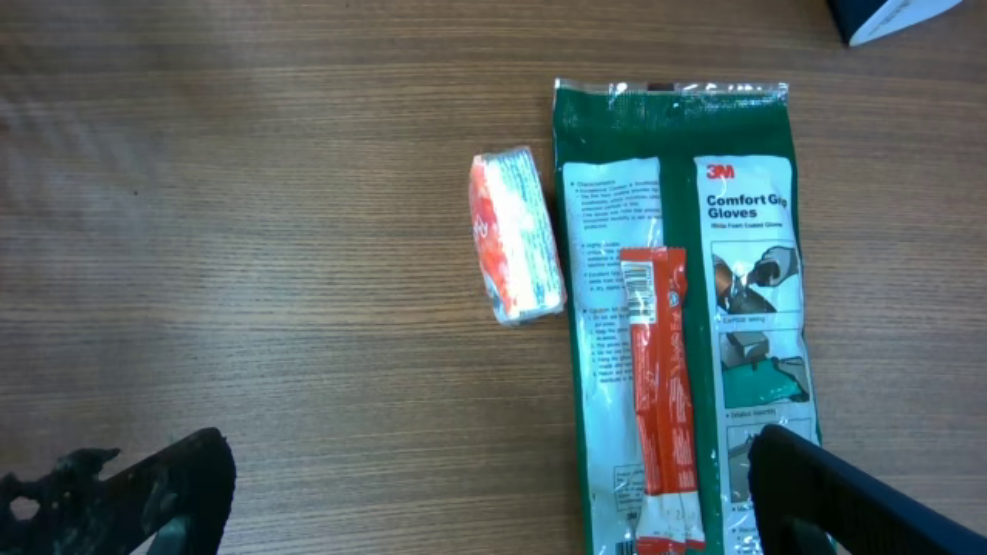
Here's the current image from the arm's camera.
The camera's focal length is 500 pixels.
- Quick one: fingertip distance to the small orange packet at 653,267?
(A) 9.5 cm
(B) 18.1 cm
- (B) 18.1 cm
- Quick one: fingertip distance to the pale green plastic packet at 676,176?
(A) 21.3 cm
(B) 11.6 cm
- (A) 21.3 cm
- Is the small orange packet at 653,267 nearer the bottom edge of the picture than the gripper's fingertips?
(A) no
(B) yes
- (A) no
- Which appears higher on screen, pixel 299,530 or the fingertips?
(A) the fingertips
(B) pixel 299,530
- (A) the fingertips
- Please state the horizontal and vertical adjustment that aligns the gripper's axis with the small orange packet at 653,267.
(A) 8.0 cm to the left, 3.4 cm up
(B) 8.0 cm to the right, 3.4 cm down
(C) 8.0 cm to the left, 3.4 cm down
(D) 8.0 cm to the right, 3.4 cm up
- (B) 8.0 cm to the right, 3.4 cm down
